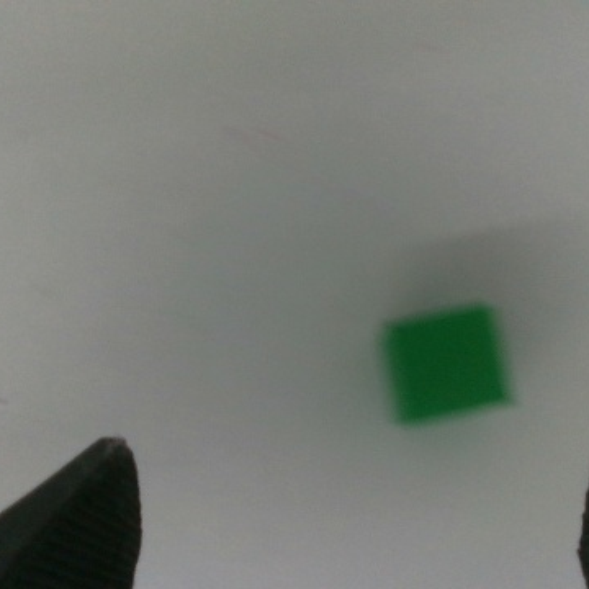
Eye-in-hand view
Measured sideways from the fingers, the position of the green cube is 5 cm to the right.
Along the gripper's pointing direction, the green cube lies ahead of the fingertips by 21 cm.
